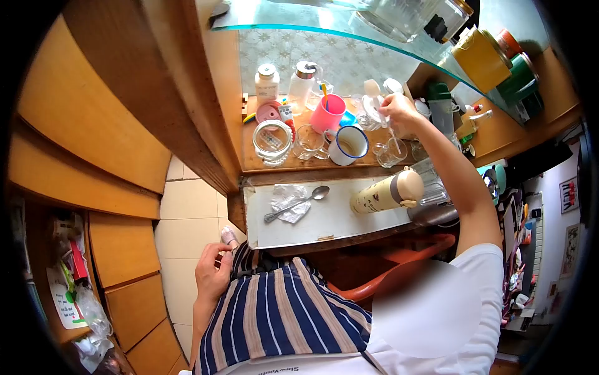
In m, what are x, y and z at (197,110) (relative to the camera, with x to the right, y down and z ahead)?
(-0.090, -0.061, 0.143)

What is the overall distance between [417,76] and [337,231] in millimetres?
497

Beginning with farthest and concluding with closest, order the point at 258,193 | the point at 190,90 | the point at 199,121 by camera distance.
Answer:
the point at 258,193 → the point at 199,121 → the point at 190,90

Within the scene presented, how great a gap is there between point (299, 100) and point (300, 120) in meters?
0.063

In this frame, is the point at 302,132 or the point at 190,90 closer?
the point at 190,90

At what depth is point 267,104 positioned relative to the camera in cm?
47.9

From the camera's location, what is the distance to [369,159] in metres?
0.521

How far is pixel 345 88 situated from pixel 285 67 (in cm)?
21.4

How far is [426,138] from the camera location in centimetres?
29.7

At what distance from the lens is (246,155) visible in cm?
47.3

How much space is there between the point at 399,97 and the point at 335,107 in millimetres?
163

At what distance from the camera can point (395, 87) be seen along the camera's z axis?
0.461 metres

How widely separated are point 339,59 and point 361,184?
0.340 m

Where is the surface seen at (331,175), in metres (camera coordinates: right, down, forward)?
(0.086, -0.013, 0.508)

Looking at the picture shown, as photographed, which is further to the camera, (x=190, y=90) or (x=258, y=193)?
(x=258, y=193)

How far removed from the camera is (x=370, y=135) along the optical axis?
546 mm

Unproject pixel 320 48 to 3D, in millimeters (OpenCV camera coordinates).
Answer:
(48, -306, 368)

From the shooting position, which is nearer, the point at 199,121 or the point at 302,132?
the point at 199,121

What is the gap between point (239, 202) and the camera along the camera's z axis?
455mm

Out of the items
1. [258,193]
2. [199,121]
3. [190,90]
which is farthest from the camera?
[258,193]

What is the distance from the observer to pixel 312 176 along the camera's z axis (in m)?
0.497

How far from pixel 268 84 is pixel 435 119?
51.5 centimetres

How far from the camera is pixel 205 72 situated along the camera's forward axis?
13.2cm
